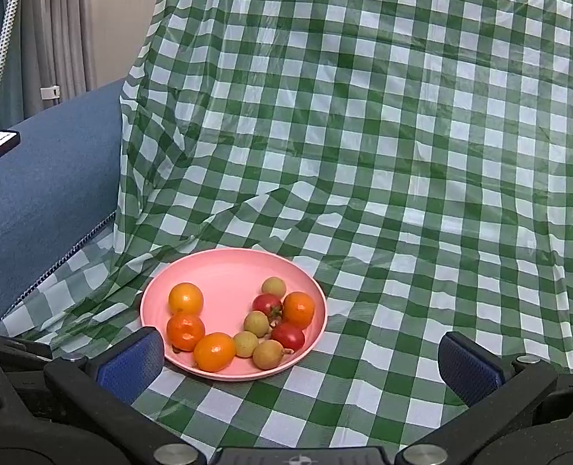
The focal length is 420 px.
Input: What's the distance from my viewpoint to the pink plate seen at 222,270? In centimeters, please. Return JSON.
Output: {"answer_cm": 50.9}
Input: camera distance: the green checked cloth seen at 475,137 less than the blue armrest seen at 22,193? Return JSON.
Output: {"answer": false}
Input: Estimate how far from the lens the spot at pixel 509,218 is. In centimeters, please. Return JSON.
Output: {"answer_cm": 59.6}
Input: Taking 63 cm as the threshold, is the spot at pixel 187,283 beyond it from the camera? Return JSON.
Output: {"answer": false}
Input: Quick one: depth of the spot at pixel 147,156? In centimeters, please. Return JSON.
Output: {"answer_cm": 60.4}
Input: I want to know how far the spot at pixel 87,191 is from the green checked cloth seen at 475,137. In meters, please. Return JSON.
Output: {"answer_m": 0.598}
